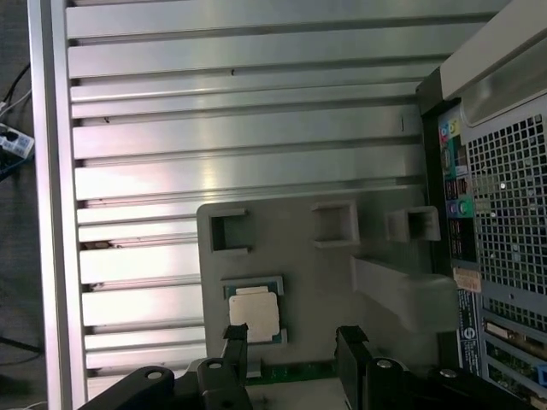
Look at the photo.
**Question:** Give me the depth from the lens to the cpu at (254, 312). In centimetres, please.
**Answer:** 29.9 cm

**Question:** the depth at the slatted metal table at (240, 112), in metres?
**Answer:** 0.329 m

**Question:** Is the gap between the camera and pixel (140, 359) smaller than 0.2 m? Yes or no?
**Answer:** no

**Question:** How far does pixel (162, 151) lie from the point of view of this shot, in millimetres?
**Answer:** 325 mm

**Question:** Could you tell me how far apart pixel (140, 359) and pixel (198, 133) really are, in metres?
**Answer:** 0.222 m

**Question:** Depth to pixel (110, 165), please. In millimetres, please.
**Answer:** 324 mm

